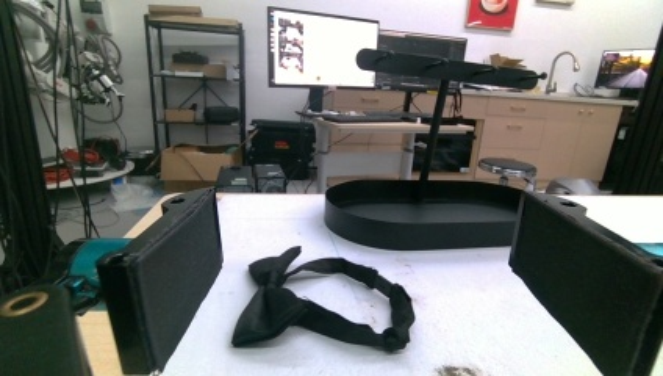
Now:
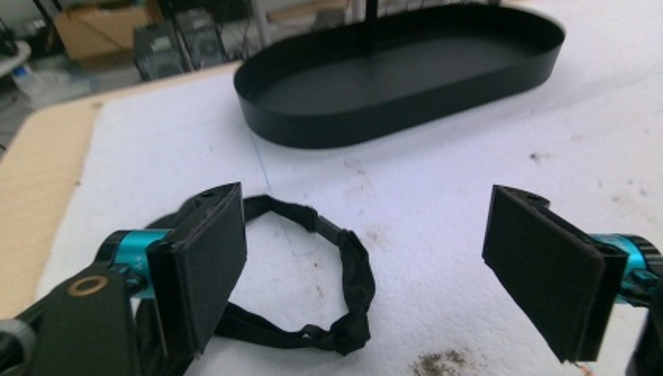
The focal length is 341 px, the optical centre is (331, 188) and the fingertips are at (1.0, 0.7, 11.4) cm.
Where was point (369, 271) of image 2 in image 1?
[411, 309]
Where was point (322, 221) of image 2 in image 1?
[381, 278]
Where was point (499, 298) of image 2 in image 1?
[504, 349]
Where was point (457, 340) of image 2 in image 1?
[471, 363]
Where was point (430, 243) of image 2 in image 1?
[456, 311]
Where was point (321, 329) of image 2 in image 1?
[375, 332]
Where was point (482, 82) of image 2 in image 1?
[500, 228]
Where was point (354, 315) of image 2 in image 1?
[400, 326]
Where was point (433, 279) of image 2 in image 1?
[456, 330]
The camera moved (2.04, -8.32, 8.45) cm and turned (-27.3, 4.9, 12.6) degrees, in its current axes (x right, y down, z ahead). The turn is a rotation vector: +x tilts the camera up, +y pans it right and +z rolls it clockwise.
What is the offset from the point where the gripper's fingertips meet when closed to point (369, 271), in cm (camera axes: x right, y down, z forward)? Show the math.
In image 1: (411, 309)
Lens distortion: small
With the camera's turn undone = (411, 309) rotated by (27.3, -4.9, -12.6) degrees = (384, 126)
Parallax in y = 126 - 271 = -145 px
Pixels from centre = 126 - 188 = -62 px
Depth = (focal length · move down - pixels from centre · move ahead) / parallax = (341 · (-8.32) - (-62) · 8.45) / (-145) = (-2837.12 - (-523.9)) / (-145) = -2313.22 / (-145) = 16.0 cm
Right of the camera = (x - centre x) · depth / focal length = (369 - 331) · 16.0 / 341 = 1.8 cm
Down from the camera = (y - centre y) · depth / focal length = (271 - 188) · 16.0 / 341 = 3.9 cm
Offset = (right, down, depth) - fingertips = (1.8, 3.9, 16.0) - (1.0, 0.7, 11.4) = (0.8, 3.2, 4.6) cm
If I closed now, would that point be between the fingertips? no
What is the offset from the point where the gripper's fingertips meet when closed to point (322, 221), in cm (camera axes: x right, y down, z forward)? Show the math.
In image 1: (381, 278)
Lens distortion: small
With the camera's turn undone = (381, 278) rotated by (27.3, -4.9, -12.6) degrees = (351, 104)
Parallax in y = 104 - 221 = -117 px
Pixels from centre = 104 - 188 = -84 px
Depth = (focal length · move down - pixels from centre · move ahead) / parallax = (341 · (-8.32) - (-84) · 8.45) / (-117) = (-2837.12 - (-709.8)) / (-117) = -2127.32 / (-117) = 18.2 cm
Right of the camera = (x - centre x) · depth / focal length = (322 - 331) · 18.2 / 341 = -0.5 cm
Down from the camera = (y - centre y) · depth / focal length = (221 - 188) · 18.2 / 341 = 1.8 cm
Offset = (right, down, depth) - fingertips = (-0.5, 1.8, 18.2) - (1.0, 0.7, 11.4) = (-1.5, 1.1, 6.8) cm
If I closed now, would that point be between the fingertips? no
